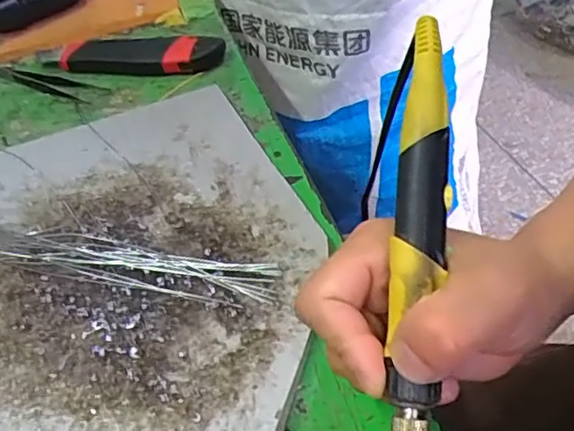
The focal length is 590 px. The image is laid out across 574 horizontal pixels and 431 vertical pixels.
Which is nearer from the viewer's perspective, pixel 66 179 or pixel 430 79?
pixel 430 79

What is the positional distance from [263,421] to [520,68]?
181.0cm

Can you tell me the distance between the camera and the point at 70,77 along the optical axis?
1.627 ft

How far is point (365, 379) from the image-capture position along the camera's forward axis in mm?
200

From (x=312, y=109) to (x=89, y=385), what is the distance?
452 millimetres

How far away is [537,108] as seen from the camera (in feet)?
5.18

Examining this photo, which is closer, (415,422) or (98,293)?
(415,422)

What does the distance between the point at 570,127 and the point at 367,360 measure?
1.51m

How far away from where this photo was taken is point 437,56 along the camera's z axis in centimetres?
22.3

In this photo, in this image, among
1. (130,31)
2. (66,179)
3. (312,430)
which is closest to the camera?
(312,430)

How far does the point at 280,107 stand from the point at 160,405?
0.47 meters

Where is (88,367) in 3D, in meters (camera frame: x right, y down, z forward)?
(-0.091, 0.070, 0.269)

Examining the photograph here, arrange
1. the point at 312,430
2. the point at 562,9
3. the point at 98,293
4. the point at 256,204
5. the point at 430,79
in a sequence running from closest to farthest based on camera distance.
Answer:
the point at 430,79, the point at 312,430, the point at 98,293, the point at 256,204, the point at 562,9

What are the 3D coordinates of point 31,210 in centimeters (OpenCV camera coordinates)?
(-15.6, -0.3, 35.9)

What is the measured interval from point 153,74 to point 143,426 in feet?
1.06

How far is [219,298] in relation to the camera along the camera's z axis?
28.8cm

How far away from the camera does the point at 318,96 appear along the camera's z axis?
637 millimetres

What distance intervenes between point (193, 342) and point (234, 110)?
202 mm

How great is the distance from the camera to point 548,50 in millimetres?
1857

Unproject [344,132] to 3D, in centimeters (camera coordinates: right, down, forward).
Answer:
(6.7, -9.6, 68.0)

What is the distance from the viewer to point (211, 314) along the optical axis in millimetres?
282

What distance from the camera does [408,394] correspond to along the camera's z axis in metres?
0.19
